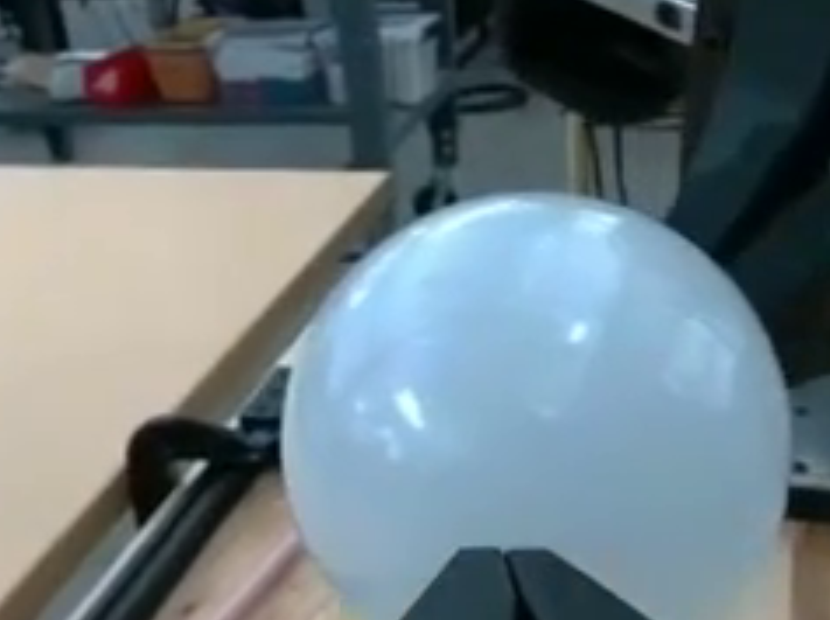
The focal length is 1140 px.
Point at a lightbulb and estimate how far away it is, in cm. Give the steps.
Location: (541, 404)
Endpoints: (284, 420), (785, 414)
Apparent size = √((785 − 284)² + (420 − 414)²) = 501 px
Real size ≈ 6.3 cm
Distance = focal length × real size ÷ apparent size = 1140 × 6.3 ÷ 501 = 14.3 cm
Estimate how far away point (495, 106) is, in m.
3.527
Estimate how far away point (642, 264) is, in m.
0.140
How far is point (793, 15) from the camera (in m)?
0.178
